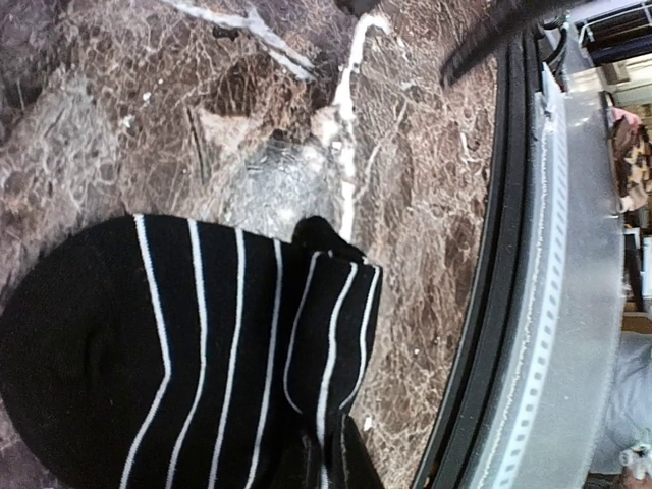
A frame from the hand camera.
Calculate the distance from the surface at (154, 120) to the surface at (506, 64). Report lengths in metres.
Somewhere around 0.237 metres.
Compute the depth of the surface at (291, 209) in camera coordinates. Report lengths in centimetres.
The surface at (291, 209) sits about 10.2 centimetres away.
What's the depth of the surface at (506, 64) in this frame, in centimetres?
It's about 20.3 centimetres away.
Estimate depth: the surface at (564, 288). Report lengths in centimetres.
22.4 centimetres.
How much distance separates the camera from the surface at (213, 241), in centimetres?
Around 8.7 centimetres.
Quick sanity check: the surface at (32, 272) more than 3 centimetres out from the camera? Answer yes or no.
Yes.
